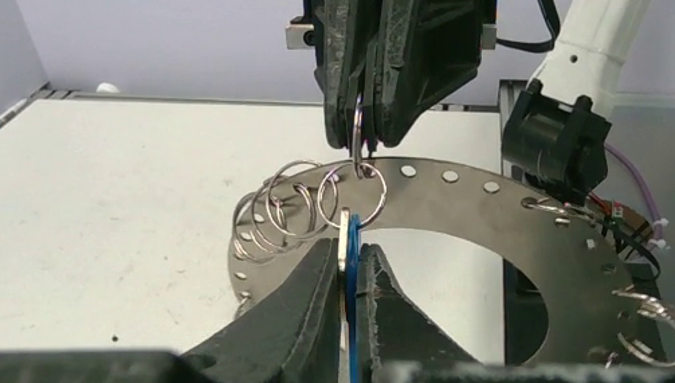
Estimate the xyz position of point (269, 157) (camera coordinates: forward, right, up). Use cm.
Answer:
(73.7, -8.4, 4.2)

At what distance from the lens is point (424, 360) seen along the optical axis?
7.6cm

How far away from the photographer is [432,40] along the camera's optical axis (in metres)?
0.18

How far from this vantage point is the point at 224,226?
63.7 cm

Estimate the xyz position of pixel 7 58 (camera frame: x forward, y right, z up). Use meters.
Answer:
(0.920, -0.508, 0.205)

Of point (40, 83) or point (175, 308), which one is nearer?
point (175, 308)

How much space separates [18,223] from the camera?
676mm

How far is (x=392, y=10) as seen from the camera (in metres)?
0.15

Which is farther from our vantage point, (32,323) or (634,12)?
(32,323)

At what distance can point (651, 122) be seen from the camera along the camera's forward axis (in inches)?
28.43

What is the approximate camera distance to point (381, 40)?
150 mm

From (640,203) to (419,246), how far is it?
0.25 meters

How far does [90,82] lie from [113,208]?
396mm

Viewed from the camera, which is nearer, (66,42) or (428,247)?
(428,247)

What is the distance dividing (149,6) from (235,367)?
0.89 meters

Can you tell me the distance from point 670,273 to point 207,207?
0.48 metres

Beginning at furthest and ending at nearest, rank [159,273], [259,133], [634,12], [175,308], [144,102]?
[144,102], [259,133], [159,273], [175,308], [634,12]

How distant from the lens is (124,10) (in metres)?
0.89

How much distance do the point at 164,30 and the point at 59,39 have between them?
0.628ft

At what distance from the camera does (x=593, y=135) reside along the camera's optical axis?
485 millimetres

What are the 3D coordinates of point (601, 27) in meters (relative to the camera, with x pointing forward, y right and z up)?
(0.465, 0.219, 0.135)

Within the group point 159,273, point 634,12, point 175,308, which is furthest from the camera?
point 159,273

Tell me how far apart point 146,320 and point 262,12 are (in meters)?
0.48
